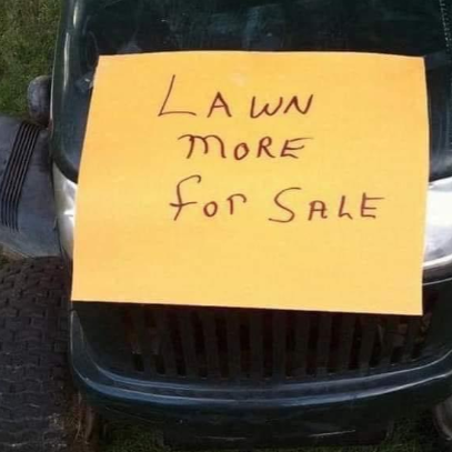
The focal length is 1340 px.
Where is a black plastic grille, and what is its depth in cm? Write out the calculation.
Location: (251, 341)
Opposite edges: (88, 331), (424, 344)
Apparent size = √((424 − 88)² + (344 − 331)²) = 336 px
Actual size ≈ 36.4 cm
Depth = focal length × actual size ÷ apparent size = 1340 × 36.4 ÷ 336 = 145.2 cm
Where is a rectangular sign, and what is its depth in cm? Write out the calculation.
Location: (255, 182)
Opposite edges: (79, 186), (425, 179)
Apparent size = √((425 − 79)² + (186 − 179)²) = 346 px
Actual size ≈ 34.9 cm
Depth = focal length × actual size ÷ apparent size = 1340 × 34.9 ÷ 346 = 135.2 cm
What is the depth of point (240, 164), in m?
1.360
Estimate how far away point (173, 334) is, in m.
1.455
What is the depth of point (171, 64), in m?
1.417
